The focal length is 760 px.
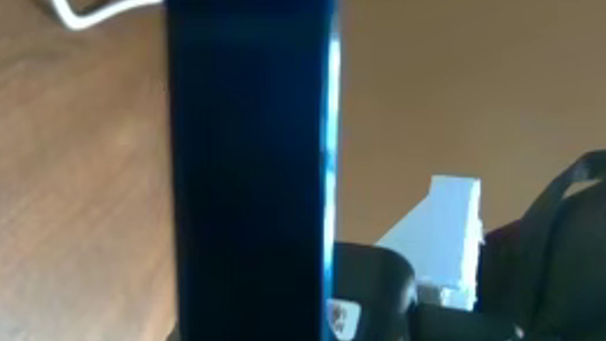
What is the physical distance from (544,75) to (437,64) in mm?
119

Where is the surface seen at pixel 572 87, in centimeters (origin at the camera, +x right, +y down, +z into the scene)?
(30.1, -9.4, 86.2)

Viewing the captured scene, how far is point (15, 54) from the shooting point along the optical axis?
1.519 ft

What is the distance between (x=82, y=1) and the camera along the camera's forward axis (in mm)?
568

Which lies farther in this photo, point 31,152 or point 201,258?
point 31,152

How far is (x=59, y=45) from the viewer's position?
520mm

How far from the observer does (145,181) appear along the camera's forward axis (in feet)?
2.09

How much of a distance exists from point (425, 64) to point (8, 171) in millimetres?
555

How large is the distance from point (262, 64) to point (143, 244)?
1.893 ft

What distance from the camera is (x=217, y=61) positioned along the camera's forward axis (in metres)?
0.05

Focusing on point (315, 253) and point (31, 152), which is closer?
point (315, 253)

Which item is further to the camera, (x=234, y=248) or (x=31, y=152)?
(x=31, y=152)

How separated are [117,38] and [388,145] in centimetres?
39.8

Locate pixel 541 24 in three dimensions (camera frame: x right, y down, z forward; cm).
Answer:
(26.5, -16.3, 84.3)

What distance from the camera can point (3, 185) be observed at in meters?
0.43

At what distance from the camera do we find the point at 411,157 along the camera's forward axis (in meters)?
0.92

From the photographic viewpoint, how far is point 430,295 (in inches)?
6.47

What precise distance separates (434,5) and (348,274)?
742mm

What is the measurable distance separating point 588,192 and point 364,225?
28.03 inches

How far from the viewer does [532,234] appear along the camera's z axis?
0.807ft

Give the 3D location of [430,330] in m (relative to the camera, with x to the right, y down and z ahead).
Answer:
(0.026, 0.032, 0.161)
